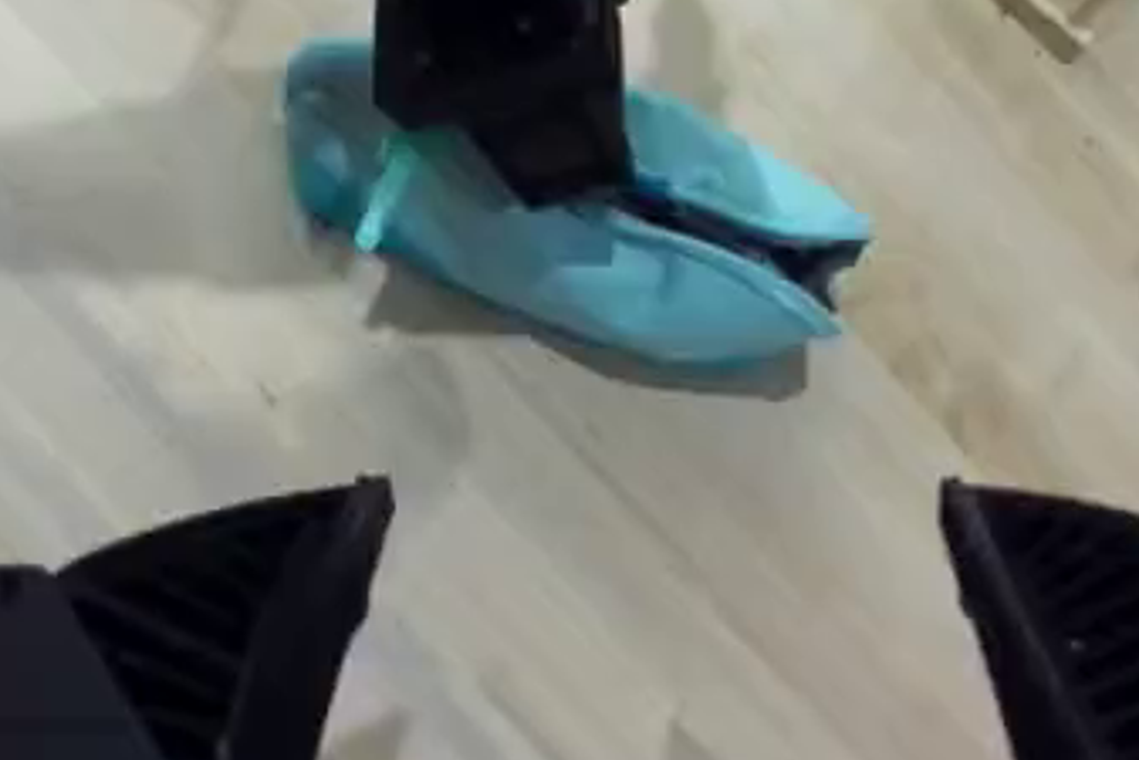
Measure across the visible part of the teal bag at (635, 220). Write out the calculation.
True size ≈ 22.2 cm
Opposite edges: (285, 108), (829, 283)
Size in pixels = √((829 - 285)² + (283 - 108)²) = 571 px
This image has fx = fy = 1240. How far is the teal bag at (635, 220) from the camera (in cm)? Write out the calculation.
Distance from the camera = focal length · true size / size in pixels = 1240 · 22.2 / 571 = 48.2 cm
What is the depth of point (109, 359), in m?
0.46
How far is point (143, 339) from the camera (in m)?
0.47
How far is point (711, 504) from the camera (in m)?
0.52
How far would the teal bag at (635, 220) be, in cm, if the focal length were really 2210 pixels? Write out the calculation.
Distance from the camera = focal length · true size / size in pixels = 2210 · 22.2 / 571 = 85.9 cm
